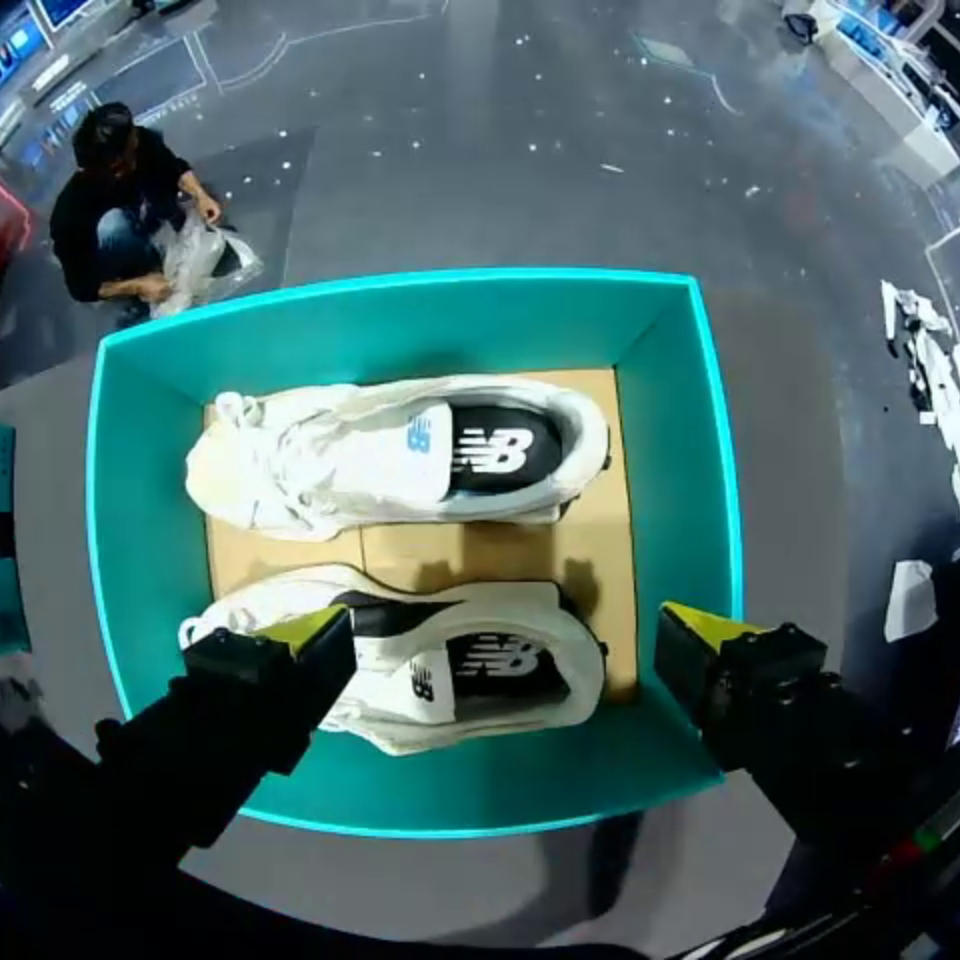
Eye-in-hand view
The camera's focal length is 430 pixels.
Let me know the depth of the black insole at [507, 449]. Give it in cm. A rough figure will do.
26cm
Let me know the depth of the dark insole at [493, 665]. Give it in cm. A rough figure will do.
26cm
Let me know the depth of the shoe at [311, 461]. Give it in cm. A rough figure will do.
26cm
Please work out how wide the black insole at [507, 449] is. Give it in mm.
66mm
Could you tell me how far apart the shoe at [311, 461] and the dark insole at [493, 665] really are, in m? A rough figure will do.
0.18m
